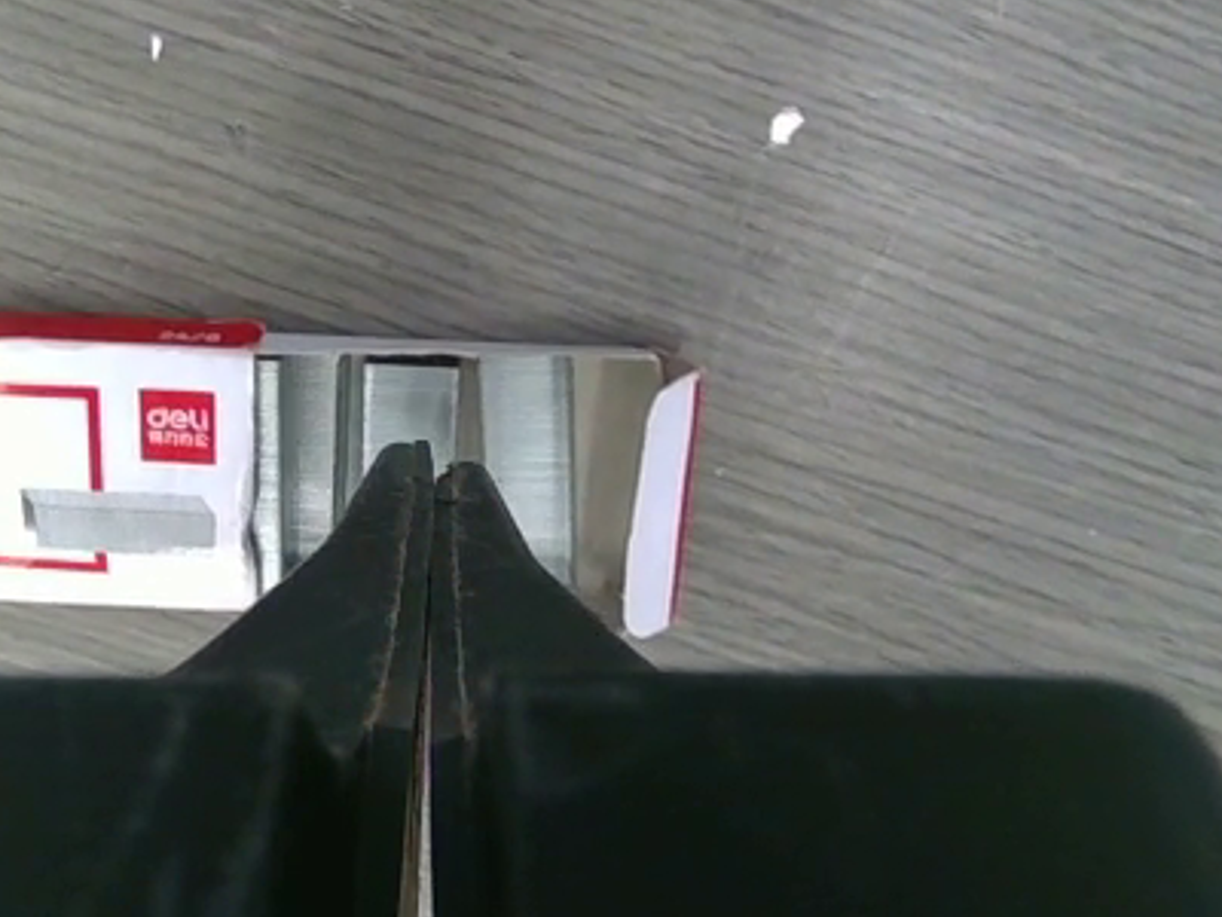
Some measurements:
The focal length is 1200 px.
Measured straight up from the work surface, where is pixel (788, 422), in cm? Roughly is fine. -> 0 centimetres.
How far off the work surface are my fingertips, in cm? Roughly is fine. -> 2 centimetres.
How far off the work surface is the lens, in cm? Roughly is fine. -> 15 centimetres.
